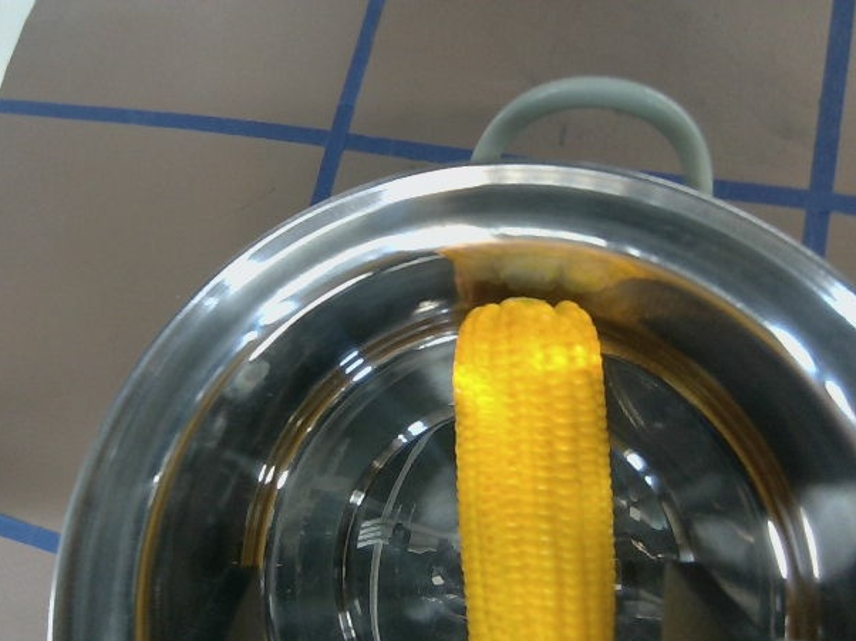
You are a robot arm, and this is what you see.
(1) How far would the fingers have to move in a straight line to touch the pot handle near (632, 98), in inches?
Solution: Close to 5.7 inches.
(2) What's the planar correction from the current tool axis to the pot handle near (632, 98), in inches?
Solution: The gripper should go 2.2 inches right and 5.0 inches up.
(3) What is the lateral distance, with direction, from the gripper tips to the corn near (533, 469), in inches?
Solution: 1.1 inches right, approximately.
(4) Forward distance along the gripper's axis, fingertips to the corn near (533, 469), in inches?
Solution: Estimated 1.8 inches.
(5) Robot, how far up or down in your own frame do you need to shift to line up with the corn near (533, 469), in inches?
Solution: You need 0.5 inches up.
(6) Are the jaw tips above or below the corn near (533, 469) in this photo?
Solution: The jaw tips appear below the corn near (533, 469) in the photo.
